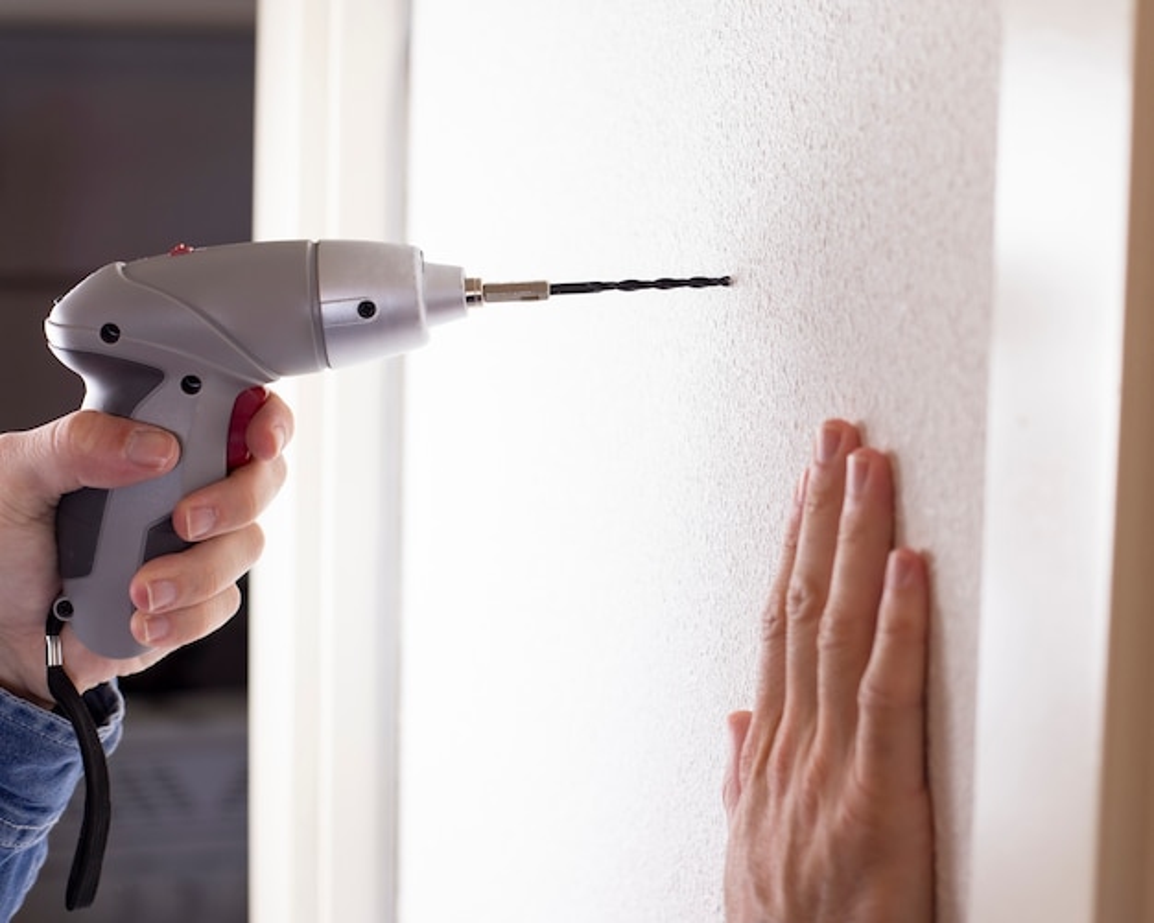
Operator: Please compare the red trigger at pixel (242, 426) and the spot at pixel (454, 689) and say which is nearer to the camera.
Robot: The red trigger at pixel (242, 426), by the look of it.
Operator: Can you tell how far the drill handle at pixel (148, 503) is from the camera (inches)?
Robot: It's about 30.3 inches away.
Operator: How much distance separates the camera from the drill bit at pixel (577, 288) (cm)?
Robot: 70.3 centimetres or so.
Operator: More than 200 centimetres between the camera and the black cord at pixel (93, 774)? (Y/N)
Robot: N
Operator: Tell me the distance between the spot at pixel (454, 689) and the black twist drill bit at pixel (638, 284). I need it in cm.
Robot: Approximately 33.1 centimetres.
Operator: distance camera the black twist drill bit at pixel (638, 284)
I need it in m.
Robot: It's about 0.690 metres away.
